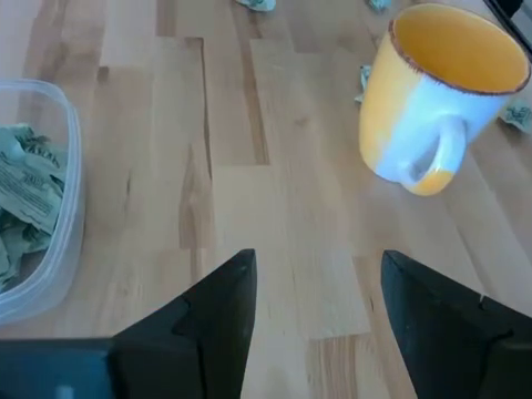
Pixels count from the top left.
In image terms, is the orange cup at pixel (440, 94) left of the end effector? No
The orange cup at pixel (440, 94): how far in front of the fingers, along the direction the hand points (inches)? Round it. 4 inches
